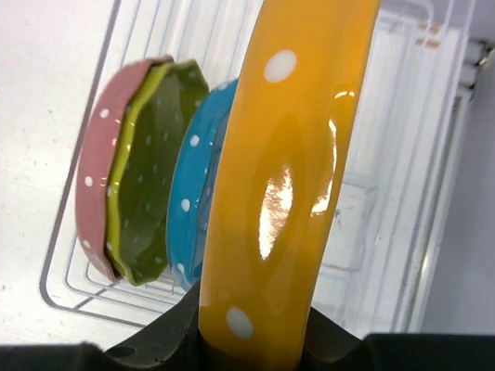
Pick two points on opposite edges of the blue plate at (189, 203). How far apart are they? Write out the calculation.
Physical size ≈ 14.0 cm
Opposite edges: (176, 281), (212, 90)
Size in pixels = sqrt((212 - 176)^2 + (281 - 90)^2) = 194 px
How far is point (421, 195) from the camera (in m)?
0.426
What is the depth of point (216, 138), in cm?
23.2
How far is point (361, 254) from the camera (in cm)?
42.4
